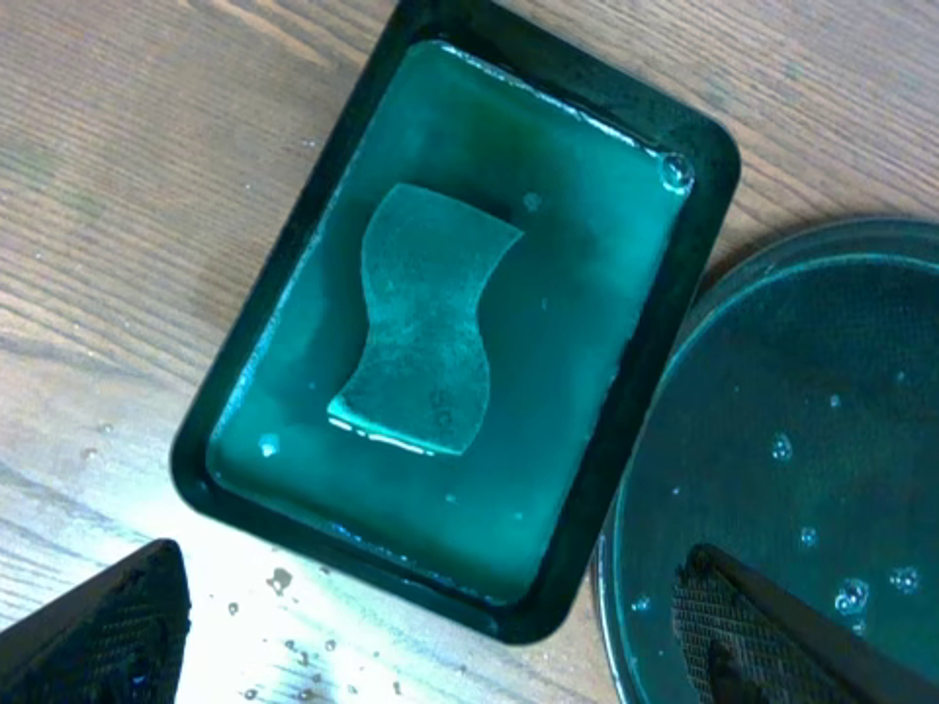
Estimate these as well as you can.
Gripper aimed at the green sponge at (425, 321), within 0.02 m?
no

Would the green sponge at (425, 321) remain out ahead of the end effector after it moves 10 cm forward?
yes

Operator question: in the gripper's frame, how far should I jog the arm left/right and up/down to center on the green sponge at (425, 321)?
left by 0.003 m and down by 0.045 m

